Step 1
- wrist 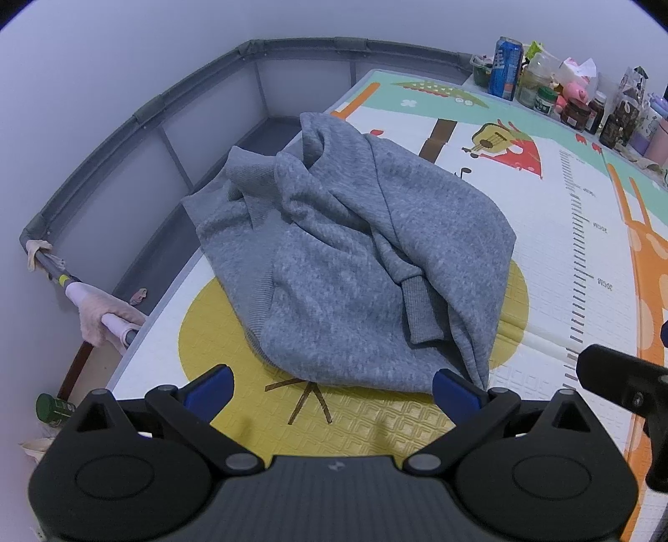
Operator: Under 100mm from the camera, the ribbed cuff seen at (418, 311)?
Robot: no
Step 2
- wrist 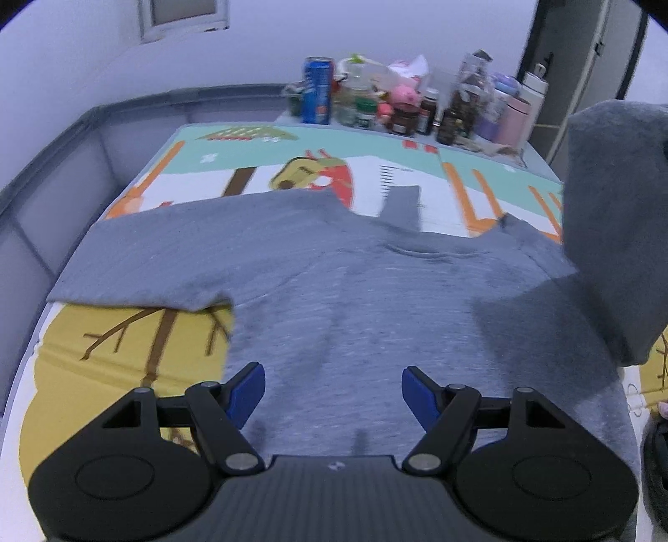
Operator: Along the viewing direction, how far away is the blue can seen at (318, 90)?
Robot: Close to 560mm.
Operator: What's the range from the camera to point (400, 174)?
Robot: Close to 534mm.
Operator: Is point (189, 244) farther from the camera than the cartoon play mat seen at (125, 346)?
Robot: yes
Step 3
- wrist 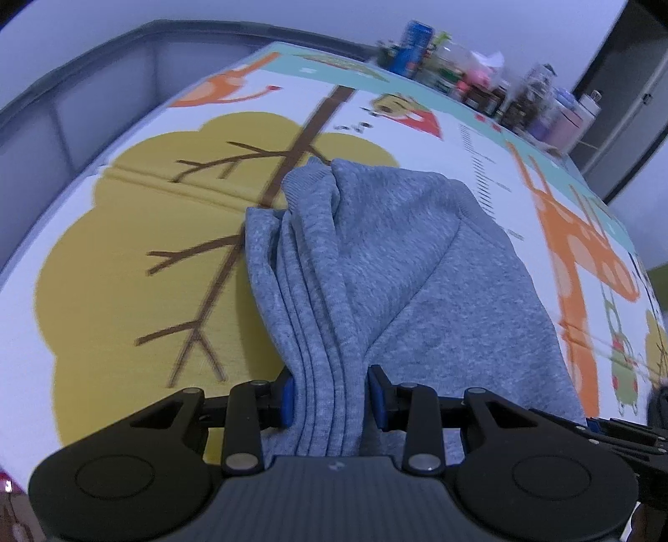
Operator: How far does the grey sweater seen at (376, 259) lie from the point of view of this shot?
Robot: I'd say 190mm.
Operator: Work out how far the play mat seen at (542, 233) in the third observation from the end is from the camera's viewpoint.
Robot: 336mm or so.
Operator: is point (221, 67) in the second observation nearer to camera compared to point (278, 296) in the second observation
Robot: no
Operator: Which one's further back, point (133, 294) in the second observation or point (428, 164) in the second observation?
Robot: Point (428, 164) in the second observation sits farther back.
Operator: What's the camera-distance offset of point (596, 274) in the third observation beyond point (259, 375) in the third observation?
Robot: Close to 193mm.
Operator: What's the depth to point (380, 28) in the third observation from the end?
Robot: That's 1125mm.
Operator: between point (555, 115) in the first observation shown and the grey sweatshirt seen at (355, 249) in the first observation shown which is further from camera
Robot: I'd go with point (555, 115) in the first observation shown.
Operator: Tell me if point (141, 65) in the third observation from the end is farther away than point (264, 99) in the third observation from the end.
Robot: no
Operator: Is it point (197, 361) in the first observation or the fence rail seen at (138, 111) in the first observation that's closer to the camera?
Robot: That's point (197, 361) in the first observation.
